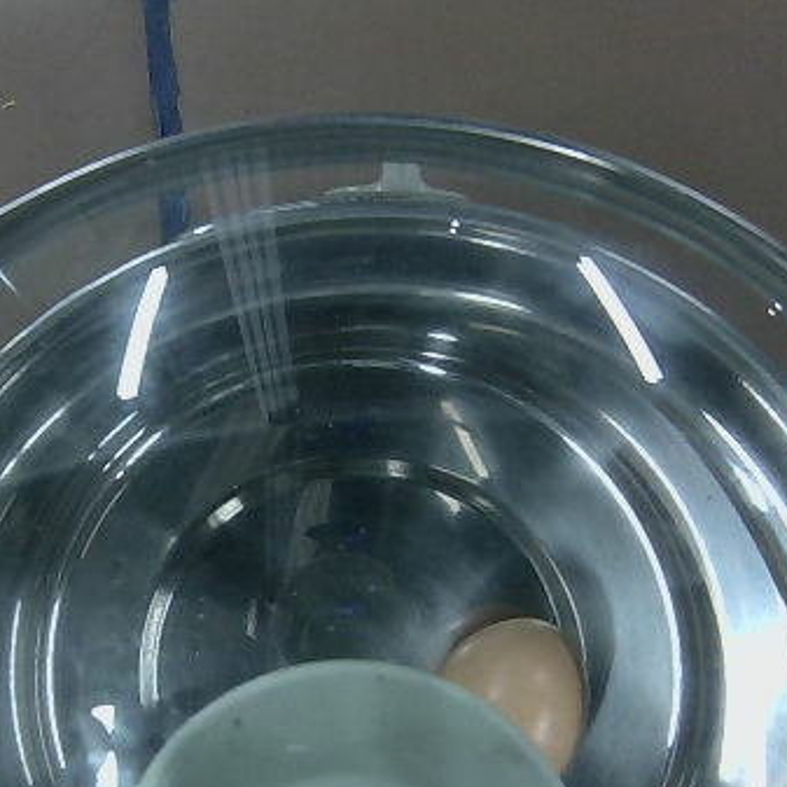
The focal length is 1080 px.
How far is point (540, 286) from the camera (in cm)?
20.9
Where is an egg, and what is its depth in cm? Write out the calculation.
Position in the image: (517, 662)
Opposite edges: (474, 632), (585, 721)
Apparent size = √((585 − 474)² + (721 − 632)²) = 142 px
Real size ≈ 3.6 cm
Depth = focal length × real size / apparent size = 1080 × 3.6 / 142 = 27.4 cm
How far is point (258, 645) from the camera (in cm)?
29.3
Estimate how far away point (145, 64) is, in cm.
36.3
